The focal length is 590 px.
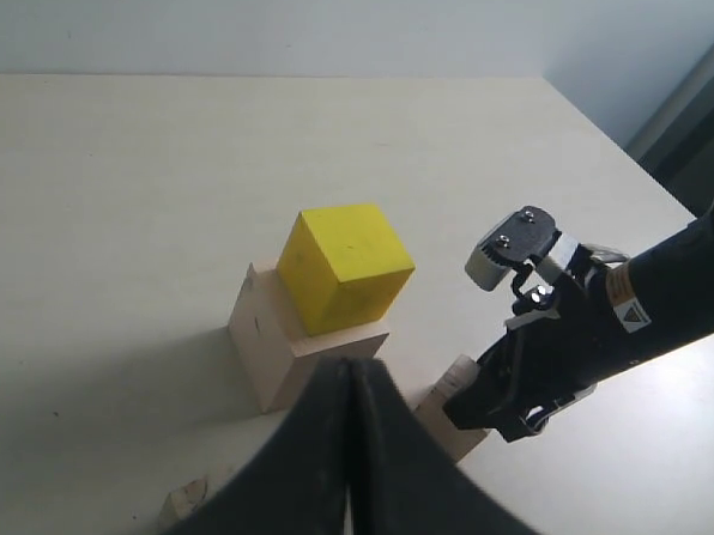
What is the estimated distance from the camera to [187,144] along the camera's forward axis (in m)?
0.59

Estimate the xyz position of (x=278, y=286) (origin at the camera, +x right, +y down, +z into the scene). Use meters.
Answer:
(-0.053, 0.013, 0.397)

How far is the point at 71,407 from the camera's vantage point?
1.257ft

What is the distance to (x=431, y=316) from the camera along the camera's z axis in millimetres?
553

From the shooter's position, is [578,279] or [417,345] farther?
[417,345]

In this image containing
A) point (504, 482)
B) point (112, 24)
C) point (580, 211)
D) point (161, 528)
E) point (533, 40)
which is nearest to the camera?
point (161, 528)

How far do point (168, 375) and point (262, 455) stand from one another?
36.4 cm

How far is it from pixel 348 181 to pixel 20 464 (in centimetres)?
40.8

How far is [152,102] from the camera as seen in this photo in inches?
24.30

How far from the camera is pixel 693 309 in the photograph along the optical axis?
1.023 ft

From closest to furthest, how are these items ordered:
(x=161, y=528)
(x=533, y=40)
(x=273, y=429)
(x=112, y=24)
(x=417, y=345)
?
1. (x=161, y=528)
2. (x=273, y=429)
3. (x=417, y=345)
4. (x=112, y=24)
5. (x=533, y=40)

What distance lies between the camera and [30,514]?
13.28 inches

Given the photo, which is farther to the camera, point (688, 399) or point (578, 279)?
point (688, 399)

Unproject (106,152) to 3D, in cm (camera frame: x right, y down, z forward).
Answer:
(-23.3, -10.7, 54.4)

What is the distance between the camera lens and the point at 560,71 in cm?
105.9

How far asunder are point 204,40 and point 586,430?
1.820 ft

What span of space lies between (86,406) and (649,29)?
3.765 ft

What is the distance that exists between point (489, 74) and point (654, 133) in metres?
0.69

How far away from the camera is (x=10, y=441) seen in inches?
14.08

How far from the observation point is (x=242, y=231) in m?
0.54

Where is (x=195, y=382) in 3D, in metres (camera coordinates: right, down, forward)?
(-0.115, 0.082, 0.424)

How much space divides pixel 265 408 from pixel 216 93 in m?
0.40

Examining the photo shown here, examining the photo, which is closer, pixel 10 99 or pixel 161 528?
pixel 161 528
